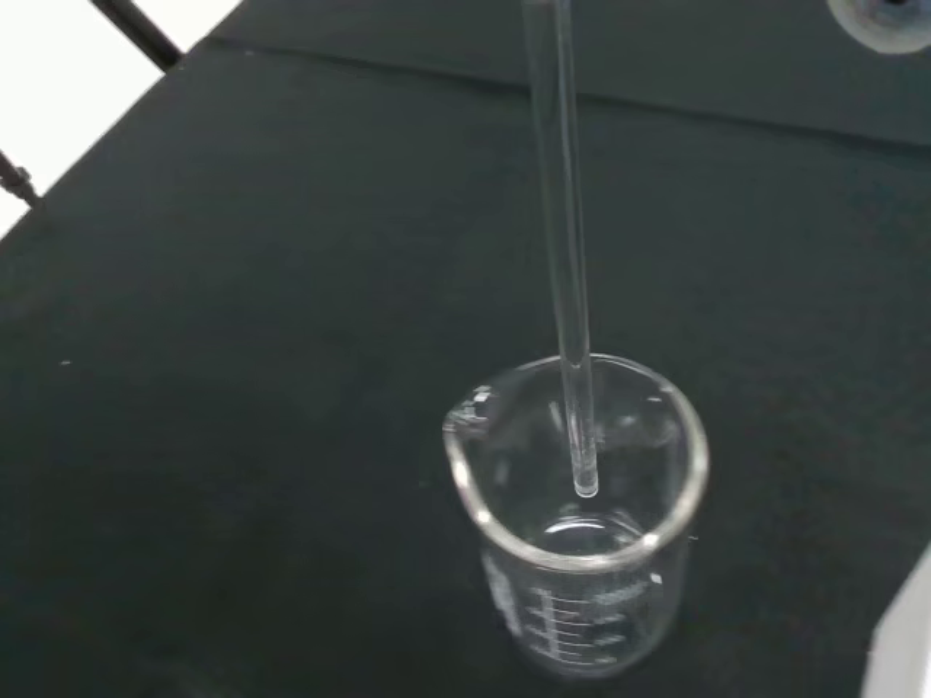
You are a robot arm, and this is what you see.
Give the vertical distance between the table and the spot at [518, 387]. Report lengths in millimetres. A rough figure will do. 90
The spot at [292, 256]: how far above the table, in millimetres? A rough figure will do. 0
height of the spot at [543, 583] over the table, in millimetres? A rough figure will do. 79
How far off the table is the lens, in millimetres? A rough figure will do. 306
